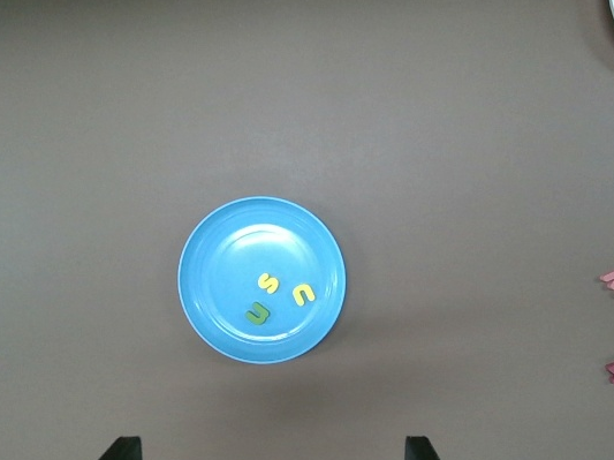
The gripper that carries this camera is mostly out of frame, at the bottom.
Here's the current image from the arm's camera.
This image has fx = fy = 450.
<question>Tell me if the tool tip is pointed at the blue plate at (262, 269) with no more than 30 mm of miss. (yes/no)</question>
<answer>No.</answer>
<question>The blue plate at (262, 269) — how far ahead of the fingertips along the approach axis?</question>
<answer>Roughly 15.1 in ahead of the tips.</answer>
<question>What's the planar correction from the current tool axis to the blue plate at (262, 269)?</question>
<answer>Go 1.6 in to the left and 1.5 in up.</answer>
